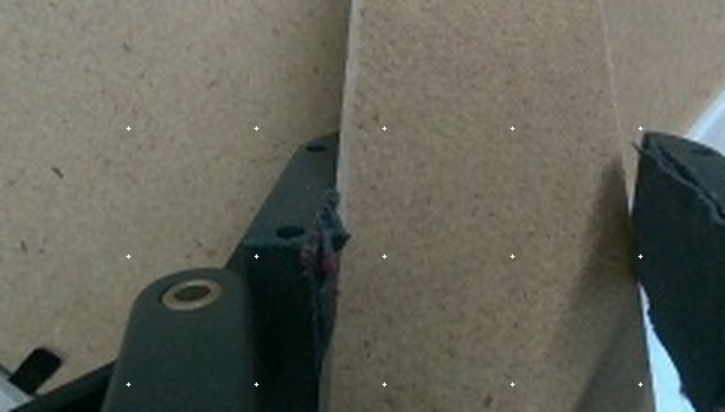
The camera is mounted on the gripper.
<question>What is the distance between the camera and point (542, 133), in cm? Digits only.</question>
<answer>9.5</answer>
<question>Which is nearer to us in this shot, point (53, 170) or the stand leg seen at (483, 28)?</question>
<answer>stand leg seen at (483, 28)</answer>
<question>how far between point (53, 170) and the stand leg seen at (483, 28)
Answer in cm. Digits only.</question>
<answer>7.8</answer>
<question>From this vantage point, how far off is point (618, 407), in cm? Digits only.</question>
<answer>8.8</answer>
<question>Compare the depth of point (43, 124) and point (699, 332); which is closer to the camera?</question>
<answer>point (699, 332)</answer>
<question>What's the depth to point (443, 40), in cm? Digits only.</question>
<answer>9.5</answer>
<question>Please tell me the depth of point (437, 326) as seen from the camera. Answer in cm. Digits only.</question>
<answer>8.6</answer>
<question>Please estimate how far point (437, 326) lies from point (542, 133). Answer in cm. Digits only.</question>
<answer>3.3</answer>
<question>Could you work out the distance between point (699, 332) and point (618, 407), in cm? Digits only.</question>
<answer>1.8</answer>
